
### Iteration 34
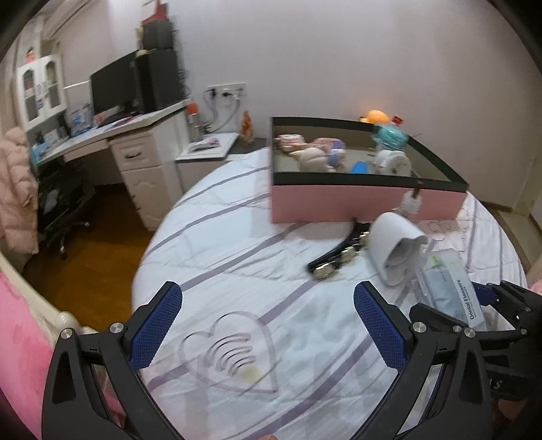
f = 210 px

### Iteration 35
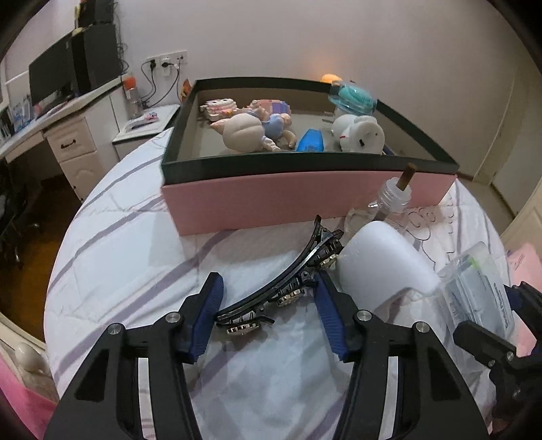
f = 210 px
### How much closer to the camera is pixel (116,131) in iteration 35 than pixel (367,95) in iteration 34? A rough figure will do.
24 cm.

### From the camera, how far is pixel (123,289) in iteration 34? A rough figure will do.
91 cm.

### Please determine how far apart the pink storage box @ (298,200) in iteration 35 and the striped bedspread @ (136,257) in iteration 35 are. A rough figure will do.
12 cm.

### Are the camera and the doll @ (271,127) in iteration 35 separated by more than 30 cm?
No.

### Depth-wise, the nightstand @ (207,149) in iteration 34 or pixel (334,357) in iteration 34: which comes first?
Pixel (334,357) in iteration 34.

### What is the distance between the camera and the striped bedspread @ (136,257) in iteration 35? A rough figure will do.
12 cm.

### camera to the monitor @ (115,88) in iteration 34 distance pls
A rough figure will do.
91 cm.

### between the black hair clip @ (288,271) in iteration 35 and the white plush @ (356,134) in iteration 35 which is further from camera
The white plush.

